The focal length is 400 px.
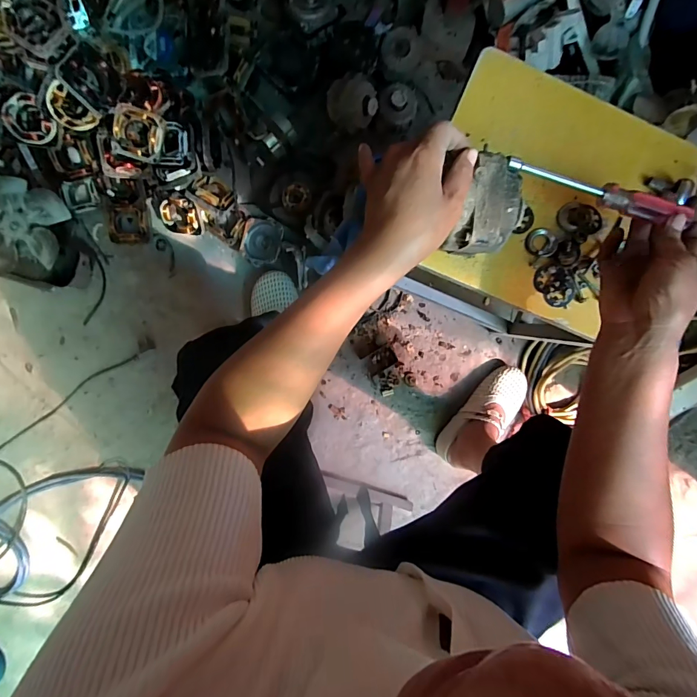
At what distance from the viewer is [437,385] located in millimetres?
885

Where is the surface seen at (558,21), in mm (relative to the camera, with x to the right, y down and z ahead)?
(365, -570, 692)

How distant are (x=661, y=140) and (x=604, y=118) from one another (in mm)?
66

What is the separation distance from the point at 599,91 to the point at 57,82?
0.954m

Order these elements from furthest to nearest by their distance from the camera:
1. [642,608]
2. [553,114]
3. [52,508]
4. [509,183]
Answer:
1. [52,508]
2. [553,114]
3. [509,183]
4. [642,608]

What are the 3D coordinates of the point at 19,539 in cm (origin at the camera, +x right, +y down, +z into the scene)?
(-69.5, 40.4, 83.8)

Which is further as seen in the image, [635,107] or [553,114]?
[635,107]

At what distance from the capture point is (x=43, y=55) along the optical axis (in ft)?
2.124

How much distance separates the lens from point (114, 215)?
2.619 ft

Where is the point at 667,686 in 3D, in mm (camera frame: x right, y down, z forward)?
(175, 185, 218)

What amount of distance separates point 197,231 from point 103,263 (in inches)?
8.47

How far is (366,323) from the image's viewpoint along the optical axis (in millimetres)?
869

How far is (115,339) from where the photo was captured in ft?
2.753

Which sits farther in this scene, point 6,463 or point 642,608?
point 6,463

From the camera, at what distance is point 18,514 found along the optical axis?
83.8 centimetres

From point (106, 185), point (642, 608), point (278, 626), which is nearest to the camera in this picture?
point (278, 626)

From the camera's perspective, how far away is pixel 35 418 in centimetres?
83.7

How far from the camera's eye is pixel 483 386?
2.847 feet

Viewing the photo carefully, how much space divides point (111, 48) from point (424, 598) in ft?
3.103

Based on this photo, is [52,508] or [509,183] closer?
[509,183]

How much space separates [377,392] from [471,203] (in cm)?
58.0

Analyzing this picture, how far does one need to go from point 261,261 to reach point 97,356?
40.4 centimetres

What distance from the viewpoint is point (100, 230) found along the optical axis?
0.829 meters
